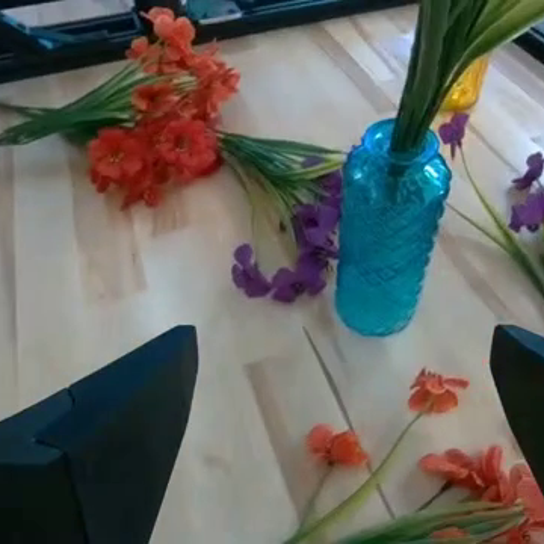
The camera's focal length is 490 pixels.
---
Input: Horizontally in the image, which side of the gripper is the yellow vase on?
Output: right
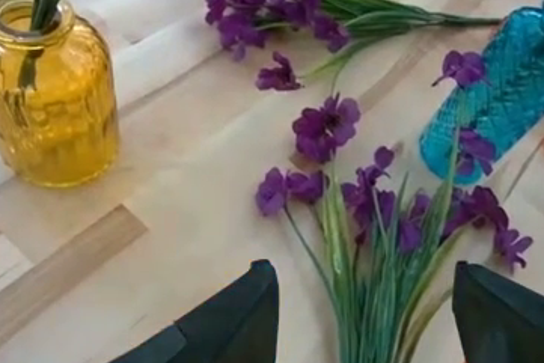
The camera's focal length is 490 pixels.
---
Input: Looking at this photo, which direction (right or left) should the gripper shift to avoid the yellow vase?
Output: right
